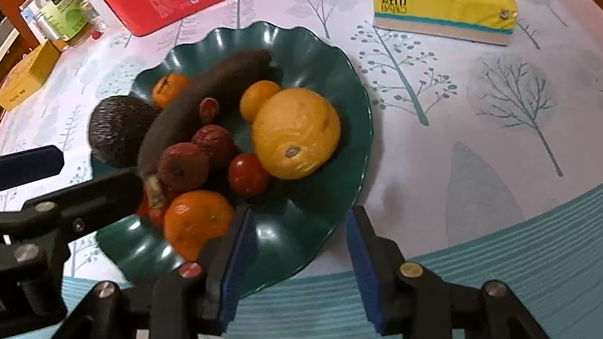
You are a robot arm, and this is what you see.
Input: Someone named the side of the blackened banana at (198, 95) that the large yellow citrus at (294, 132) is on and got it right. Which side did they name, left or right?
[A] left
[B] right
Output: [B] right
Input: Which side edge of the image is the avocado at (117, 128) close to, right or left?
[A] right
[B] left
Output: [B] left
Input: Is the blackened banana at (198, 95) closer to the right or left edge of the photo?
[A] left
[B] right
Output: [A] left
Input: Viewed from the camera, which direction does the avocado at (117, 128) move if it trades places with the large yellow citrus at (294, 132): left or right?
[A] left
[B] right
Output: [B] right
